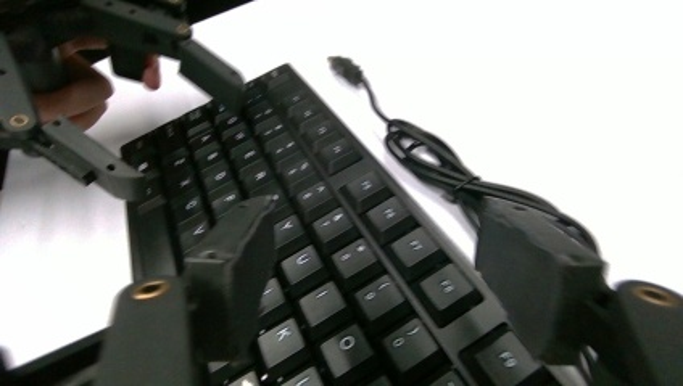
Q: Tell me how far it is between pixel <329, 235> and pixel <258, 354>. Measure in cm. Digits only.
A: 5
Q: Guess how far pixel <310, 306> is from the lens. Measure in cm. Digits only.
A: 13
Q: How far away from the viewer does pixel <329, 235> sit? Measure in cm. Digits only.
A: 15
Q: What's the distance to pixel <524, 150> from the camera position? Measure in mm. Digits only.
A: 181
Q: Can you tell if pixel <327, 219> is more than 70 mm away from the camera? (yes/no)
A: Yes
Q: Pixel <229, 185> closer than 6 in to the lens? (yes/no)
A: No
